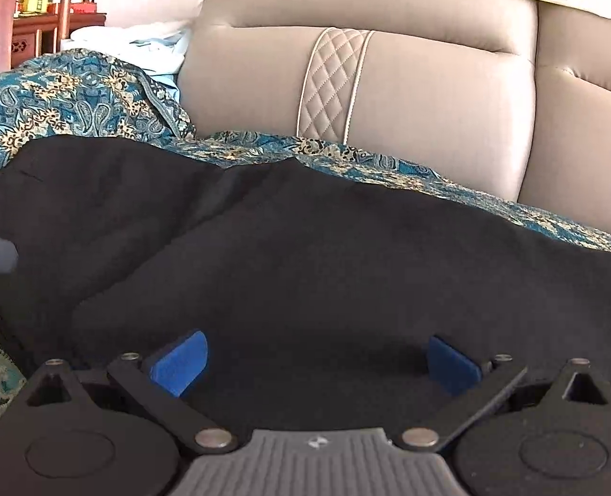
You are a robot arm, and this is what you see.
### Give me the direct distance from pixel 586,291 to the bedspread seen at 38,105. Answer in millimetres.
Straight line: 677 mm.

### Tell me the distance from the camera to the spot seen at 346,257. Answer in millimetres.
I'd estimate 192 mm.

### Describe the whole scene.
A large piece of black fabric is spread over a blue and cream paisley cover, with a padded beige backrest behind it. A dark gripper with two blue-tipped fingers reaches in from the bottom of the view. In the upper left there is some light-coloured folded fabric near reddish-brown wooden furniture.

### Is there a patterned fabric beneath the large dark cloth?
Yes, there is.

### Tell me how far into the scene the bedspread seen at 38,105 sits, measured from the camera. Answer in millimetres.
Close to 397 mm.

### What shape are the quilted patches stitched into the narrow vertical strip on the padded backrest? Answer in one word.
Diamond

